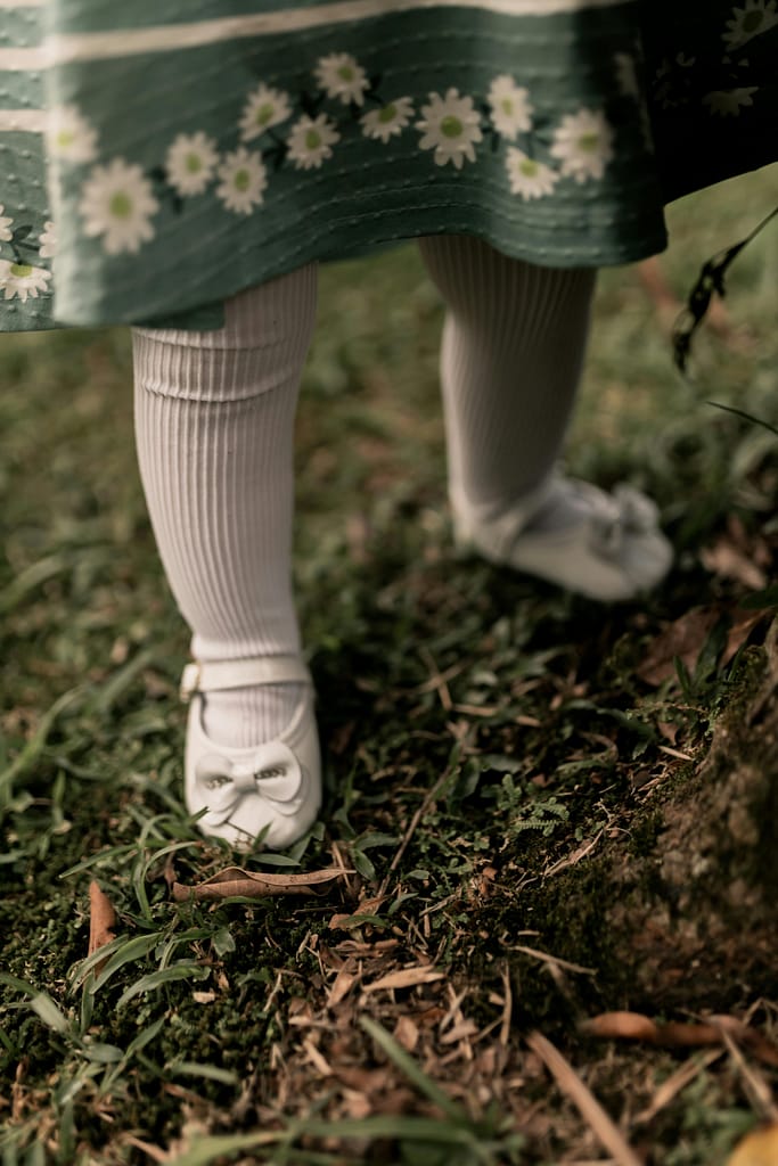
estimated depth of pixel (392, 536): 39.2 inches
the shoe bow @ (248, 780) range from camera: 30.1 inches
lens-to-shoe strap @ (240, 674) distance: 30.6 inches
the dry stick @ (410, 832) distance from lens: 30.1 inches
sensor-to-white mary jane shoe @ (575, 547) distance: 35.3 inches
closer one (pixel (531, 538), the dry brown leaf @ (256, 883)): The dry brown leaf @ (256, 883)
pixel (345, 358) depth estimate: 45.9 inches
farther target (pixel (108, 282), the white knee-high sock @ (228, 486)): The white knee-high sock @ (228, 486)
